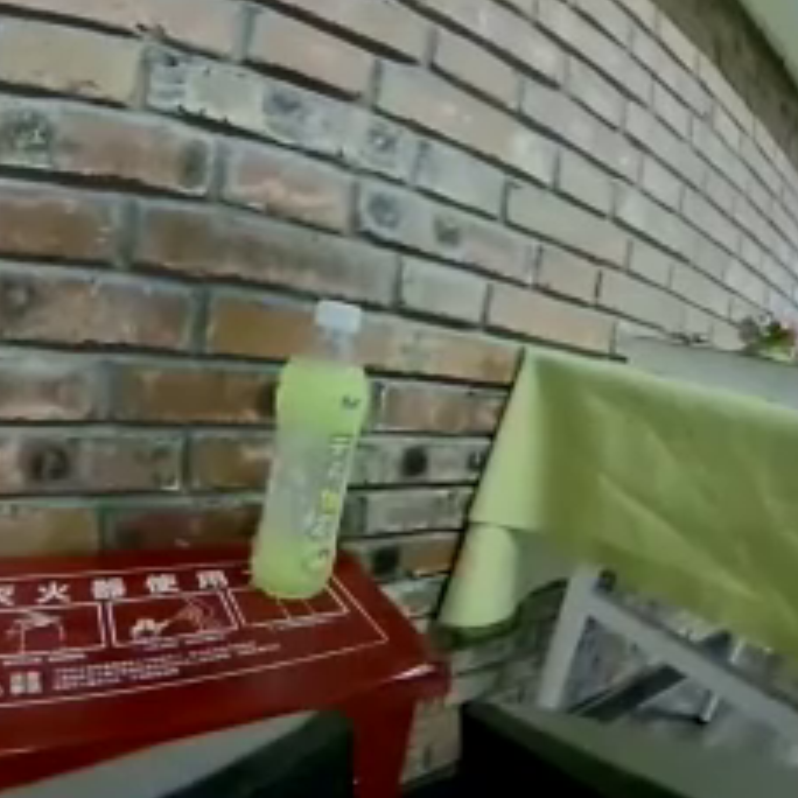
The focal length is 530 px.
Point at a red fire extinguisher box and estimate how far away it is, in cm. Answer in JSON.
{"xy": [19, 673], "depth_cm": 25.5}
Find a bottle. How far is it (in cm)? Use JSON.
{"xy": [323, 386], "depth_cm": 34.6}
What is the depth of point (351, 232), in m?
0.447
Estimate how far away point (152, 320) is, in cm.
37.8
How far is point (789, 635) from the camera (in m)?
0.343
